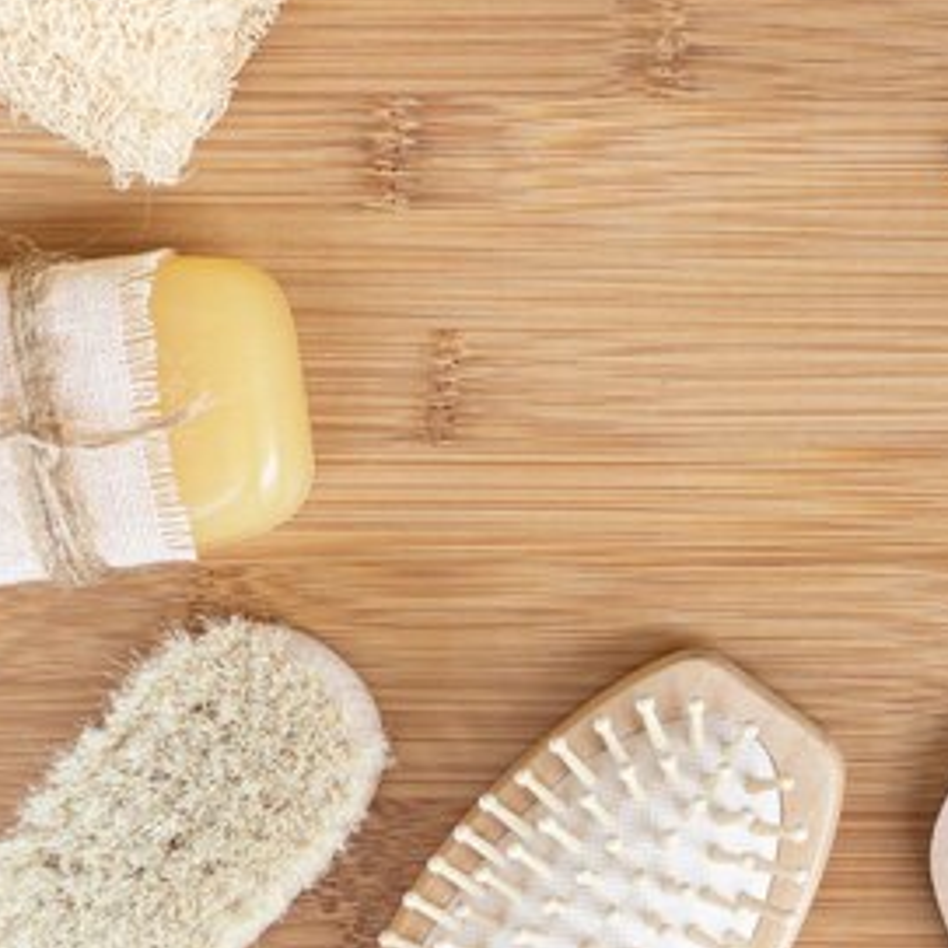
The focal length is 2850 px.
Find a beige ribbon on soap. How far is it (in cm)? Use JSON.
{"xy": [40, 432], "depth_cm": 49.1}
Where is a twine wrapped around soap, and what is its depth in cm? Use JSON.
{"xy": [36, 425], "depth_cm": 49.1}
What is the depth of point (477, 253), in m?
0.524
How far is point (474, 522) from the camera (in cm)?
52.4
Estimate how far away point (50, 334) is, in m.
0.494
